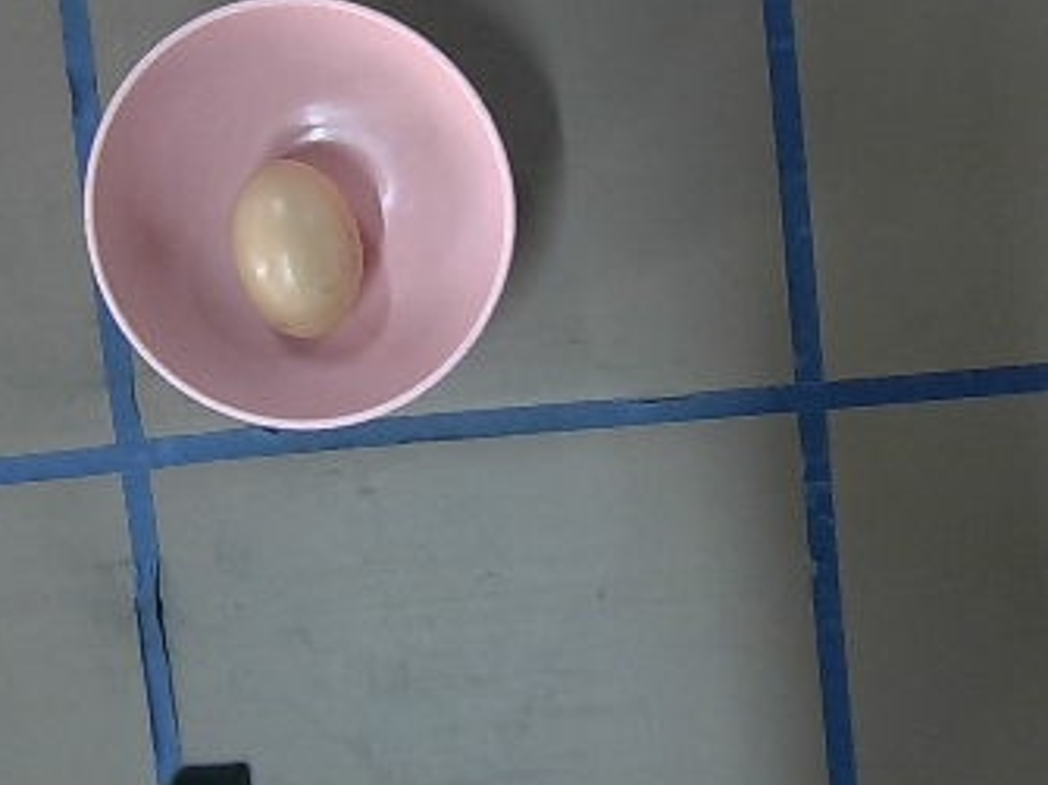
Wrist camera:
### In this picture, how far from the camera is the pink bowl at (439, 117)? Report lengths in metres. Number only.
0.472

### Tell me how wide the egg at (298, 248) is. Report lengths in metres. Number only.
0.043

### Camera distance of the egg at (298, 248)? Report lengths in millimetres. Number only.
471

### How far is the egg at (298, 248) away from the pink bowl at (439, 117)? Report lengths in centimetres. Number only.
6.3

